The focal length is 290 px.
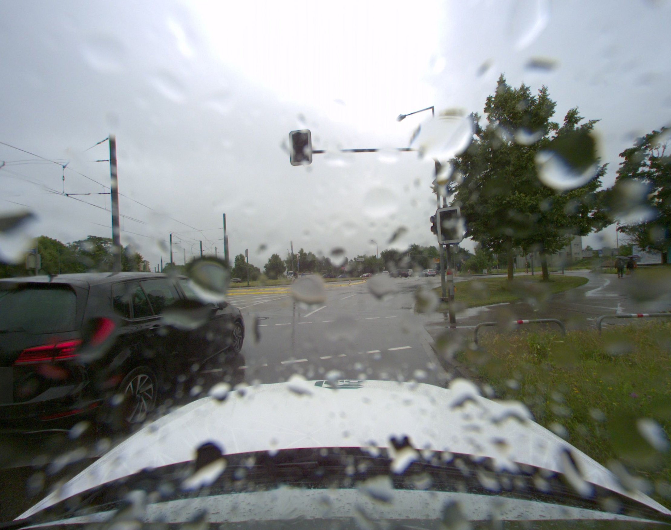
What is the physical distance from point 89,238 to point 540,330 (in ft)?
304

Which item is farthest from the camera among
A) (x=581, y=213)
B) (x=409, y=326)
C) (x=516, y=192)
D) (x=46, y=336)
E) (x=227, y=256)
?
(x=227, y=256)

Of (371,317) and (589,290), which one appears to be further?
(589,290)

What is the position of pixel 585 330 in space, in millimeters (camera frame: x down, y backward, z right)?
(1136, -5165, 4409)

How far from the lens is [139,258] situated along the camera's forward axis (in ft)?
242

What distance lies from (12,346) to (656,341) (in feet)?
23.9

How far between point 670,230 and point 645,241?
4762 millimetres

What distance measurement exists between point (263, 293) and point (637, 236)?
160ft

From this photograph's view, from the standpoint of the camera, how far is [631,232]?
35.2m

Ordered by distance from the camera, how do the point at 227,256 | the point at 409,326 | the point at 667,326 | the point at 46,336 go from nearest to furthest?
the point at 46,336 → the point at 667,326 → the point at 409,326 → the point at 227,256

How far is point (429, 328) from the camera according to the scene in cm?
771

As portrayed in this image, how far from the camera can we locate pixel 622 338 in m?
4.37

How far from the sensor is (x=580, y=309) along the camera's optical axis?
347 inches

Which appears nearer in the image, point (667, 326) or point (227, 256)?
point (667, 326)

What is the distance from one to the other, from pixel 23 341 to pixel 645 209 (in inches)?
2002

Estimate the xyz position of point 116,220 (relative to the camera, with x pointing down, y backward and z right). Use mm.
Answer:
(-2143, -14339, -10695)

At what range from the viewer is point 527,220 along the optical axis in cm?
1406

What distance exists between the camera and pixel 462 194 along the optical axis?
26.7 ft

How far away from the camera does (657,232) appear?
33697 mm

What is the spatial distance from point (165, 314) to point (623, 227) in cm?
4780

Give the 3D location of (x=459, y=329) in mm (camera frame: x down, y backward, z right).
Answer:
(1563, -7210, 3067)

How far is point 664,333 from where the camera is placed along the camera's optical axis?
458 centimetres

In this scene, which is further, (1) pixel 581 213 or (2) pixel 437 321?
(1) pixel 581 213
